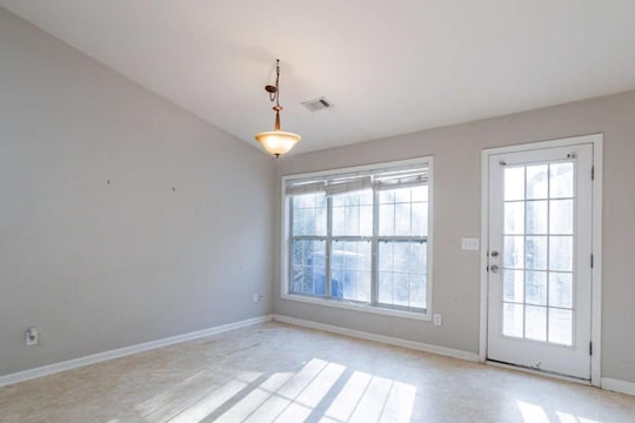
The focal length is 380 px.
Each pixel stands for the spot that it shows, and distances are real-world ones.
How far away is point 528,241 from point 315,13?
9.26ft

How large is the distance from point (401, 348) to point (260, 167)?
3.06 metres

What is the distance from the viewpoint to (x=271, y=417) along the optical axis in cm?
261

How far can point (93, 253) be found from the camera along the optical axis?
3.64m

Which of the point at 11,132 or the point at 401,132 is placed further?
the point at 401,132

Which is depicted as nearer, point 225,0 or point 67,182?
point 225,0

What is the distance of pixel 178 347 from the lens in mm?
4119

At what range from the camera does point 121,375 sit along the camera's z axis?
10.7 feet

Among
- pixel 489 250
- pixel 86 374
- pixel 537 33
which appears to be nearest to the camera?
pixel 537 33

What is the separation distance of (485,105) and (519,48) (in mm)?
853

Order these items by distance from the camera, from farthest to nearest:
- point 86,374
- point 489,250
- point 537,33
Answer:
point 489,250 → point 86,374 → point 537,33

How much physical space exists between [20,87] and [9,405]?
2.60 m

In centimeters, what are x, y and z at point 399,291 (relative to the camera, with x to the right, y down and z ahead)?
(96, 95, 454)

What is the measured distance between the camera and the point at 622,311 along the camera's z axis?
129 inches

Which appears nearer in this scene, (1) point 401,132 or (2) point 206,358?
(2) point 206,358

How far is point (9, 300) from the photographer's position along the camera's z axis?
3.07 m

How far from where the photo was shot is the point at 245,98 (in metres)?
4.07

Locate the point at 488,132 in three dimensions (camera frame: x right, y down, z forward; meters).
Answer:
(1.73, -0.80, 3.97)

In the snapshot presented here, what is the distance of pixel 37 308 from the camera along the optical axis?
3.23m

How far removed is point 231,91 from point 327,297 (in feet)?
9.53

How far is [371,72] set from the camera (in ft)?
11.1

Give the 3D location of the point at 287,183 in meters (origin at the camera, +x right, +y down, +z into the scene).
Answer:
(-0.46, -0.41, 5.62)

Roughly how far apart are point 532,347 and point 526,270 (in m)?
0.71
